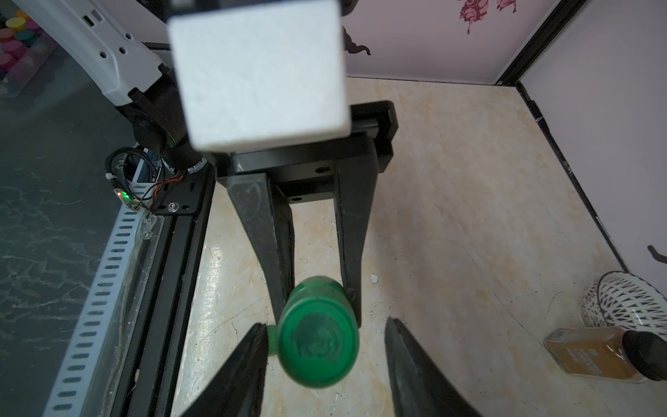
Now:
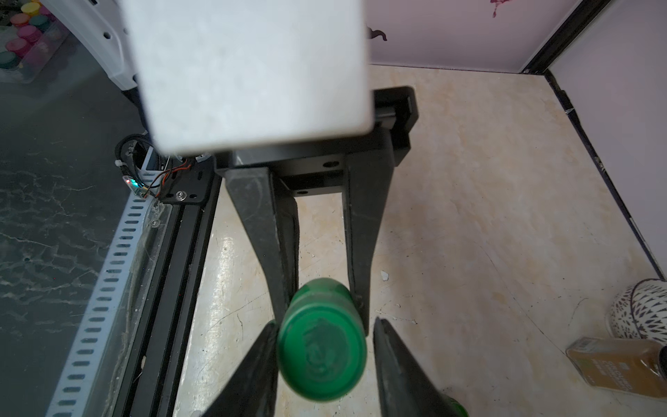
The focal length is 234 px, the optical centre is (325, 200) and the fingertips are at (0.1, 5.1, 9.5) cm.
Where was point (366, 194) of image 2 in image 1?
[354, 194]
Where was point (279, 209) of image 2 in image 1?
[276, 212]
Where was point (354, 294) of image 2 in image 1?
[347, 287]
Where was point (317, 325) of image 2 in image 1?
[313, 316]
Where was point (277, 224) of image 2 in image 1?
[274, 224]
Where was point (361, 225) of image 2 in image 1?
[351, 223]
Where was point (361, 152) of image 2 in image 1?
[349, 157]
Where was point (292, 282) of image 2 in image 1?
[289, 281]
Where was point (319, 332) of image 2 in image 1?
[315, 322]
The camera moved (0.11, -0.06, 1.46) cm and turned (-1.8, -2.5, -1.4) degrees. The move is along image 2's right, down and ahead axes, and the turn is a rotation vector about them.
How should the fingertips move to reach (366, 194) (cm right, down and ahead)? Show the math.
In image 1: (354, 194)
Lens distortion: small
Without the rotation = (354, 194) rotated by (1.8, 2.5, 1.4) degrees = (365, 187)
Parallax in y = 187 - 194 = -7 px, too small to triangulate
Depth by eye ~ 9.4 cm
Right of the camera = (x - centre x) * depth / focal length = (366 - 325) * 9.4 / 234 = 1.6 cm
Down from the camera = (y - centre y) * depth / focal length = (194 - 200) * 9.4 / 234 = -0.2 cm
Offset = (right, down, depth) - fingertips = (1.6, -0.2, 9.4) - (0.1, 5.1, 9.5) = (1.5, -5.3, -0.1) cm
Between the fingers? no
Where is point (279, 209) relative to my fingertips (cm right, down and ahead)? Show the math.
In image 1: (276, 212)
Lens distortion: small
Without the rotation = (276, 212) rotated by (1.8, 2.5, 1.4) degrees = (286, 204)
Parallax in x = 286 - 279 = 7 px, too small to triangulate
Depth by eye ~ 10.6 cm
Right of the camera = (x - centre x) * depth / focal length = (279 - 325) * 10.6 / 234 = -2.1 cm
Down from the camera = (y - centre y) * depth / focal length = (209 - 200) * 10.6 / 234 = 0.4 cm
Offset = (right, down, depth) - fingertips = (-2.1, 0.4, 10.6) - (0.1, 5.1, 9.5) = (-2.2, -4.7, 1.1) cm
Between the fingers? no
